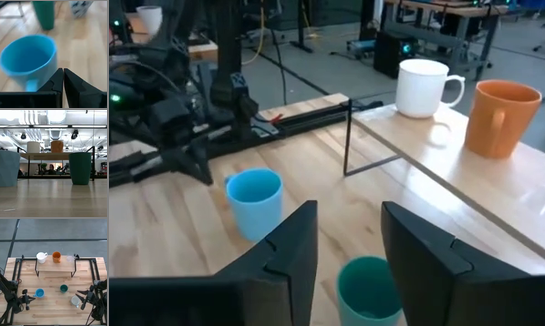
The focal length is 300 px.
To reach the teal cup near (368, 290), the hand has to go right.
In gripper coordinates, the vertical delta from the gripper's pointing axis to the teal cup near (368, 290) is 22.0 centimetres down.
